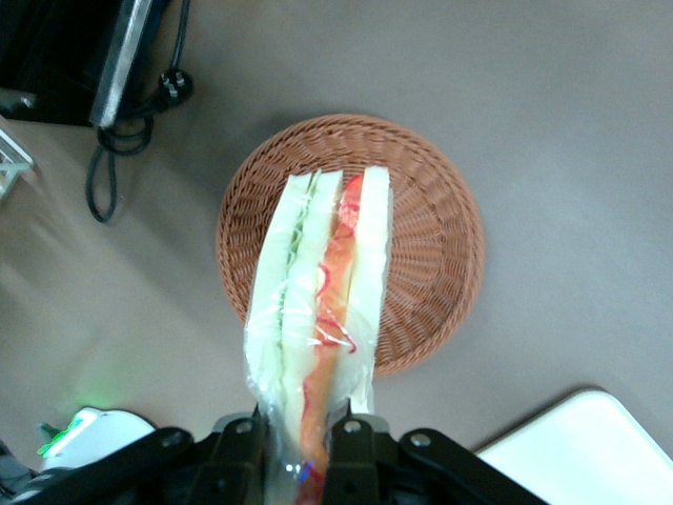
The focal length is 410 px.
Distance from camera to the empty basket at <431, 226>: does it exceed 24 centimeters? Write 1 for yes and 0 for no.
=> 1
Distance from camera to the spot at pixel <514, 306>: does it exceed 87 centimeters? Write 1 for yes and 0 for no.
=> 0
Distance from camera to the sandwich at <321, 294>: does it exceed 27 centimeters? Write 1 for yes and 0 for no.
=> 0
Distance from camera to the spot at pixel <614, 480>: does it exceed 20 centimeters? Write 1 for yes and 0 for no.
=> 1
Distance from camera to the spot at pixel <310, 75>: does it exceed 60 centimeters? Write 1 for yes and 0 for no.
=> 0
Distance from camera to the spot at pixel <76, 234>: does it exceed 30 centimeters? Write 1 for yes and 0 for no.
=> 1
